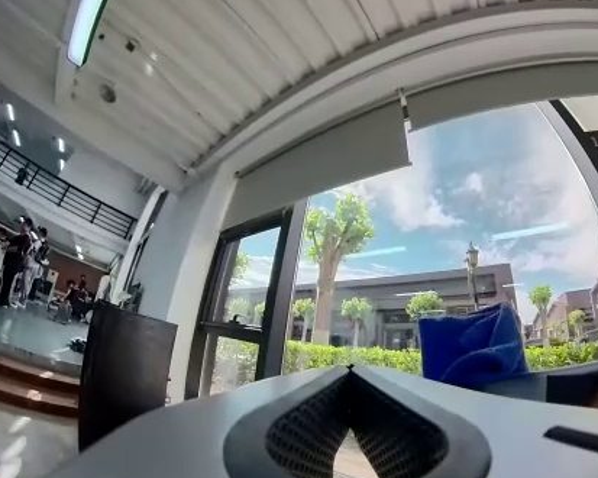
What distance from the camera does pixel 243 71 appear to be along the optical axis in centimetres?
170.4

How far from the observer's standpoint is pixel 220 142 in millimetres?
2417

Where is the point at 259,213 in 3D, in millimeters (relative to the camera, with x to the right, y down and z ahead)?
(-309, -200, 1761)

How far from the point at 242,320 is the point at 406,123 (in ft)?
5.706

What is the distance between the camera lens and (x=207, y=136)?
2.450 metres

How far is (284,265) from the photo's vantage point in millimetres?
1374

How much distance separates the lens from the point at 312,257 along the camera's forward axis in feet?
4.942

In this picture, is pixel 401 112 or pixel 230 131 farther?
pixel 230 131

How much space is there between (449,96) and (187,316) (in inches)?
99.22

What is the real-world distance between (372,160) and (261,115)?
4.096 feet

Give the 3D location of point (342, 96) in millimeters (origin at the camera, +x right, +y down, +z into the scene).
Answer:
(275, -1059, 1460)

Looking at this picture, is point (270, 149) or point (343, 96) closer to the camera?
point (343, 96)

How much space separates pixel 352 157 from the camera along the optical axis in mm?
1321

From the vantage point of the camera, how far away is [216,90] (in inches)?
74.85

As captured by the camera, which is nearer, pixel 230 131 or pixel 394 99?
pixel 394 99

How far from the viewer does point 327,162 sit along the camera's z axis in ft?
4.793

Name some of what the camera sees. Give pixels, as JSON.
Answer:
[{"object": "cloth", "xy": [471, 346]}]

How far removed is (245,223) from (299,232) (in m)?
0.668
